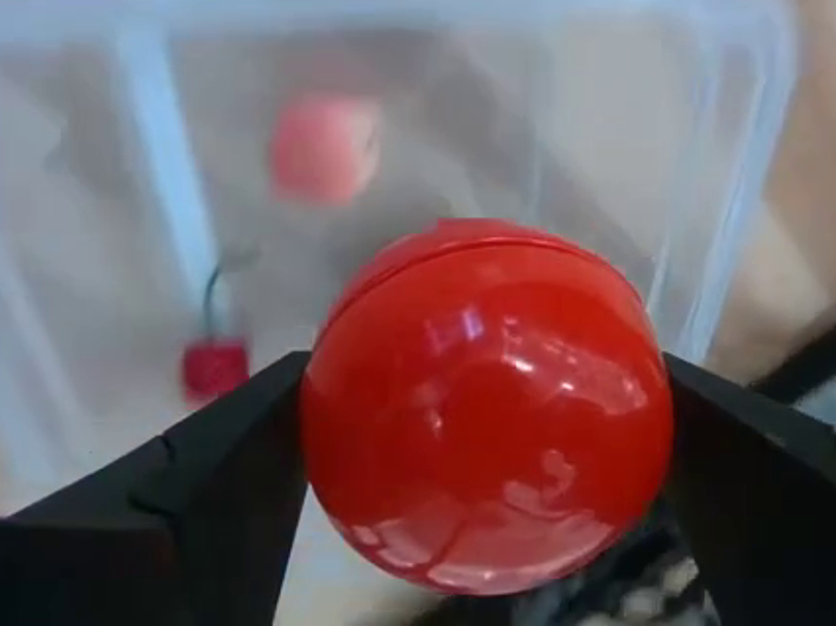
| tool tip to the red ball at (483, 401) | 3.1cm. |
